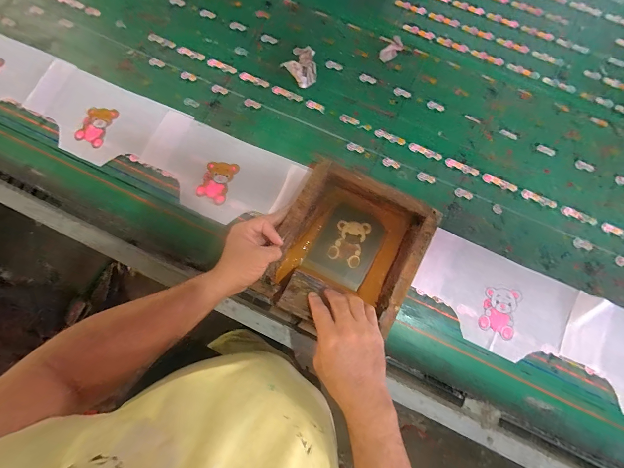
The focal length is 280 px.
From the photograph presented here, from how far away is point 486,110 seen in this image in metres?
0.559

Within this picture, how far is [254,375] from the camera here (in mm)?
368

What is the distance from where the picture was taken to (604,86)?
574 millimetres

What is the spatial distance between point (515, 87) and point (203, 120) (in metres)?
0.642

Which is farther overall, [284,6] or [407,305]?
[284,6]

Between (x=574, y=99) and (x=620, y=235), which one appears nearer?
(x=620, y=235)

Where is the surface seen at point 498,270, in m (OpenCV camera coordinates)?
(0.337, 0.067, 0.501)

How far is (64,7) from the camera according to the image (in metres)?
0.627

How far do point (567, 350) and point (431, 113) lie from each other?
0.495 meters

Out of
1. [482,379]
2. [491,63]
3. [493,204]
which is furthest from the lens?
[491,63]

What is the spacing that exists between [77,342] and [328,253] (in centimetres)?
36.9

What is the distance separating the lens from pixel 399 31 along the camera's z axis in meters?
0.603

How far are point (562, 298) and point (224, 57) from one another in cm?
80.7

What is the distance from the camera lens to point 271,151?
0.535m

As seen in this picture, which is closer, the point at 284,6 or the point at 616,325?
the point at 616,325

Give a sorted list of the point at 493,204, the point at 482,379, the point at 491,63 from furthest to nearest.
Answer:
the point at 491,63, the point at 493,204, the point at 482,379

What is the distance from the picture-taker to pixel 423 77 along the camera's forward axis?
0.579m

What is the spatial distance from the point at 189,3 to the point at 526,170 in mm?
811

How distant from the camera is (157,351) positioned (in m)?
0.382

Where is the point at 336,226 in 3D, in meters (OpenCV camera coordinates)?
(0.045, -0.014, 0.519)

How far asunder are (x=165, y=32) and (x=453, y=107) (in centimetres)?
64.1

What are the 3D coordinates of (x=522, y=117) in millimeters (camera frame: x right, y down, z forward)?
(421, -234, 554)

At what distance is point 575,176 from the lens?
54.1cm
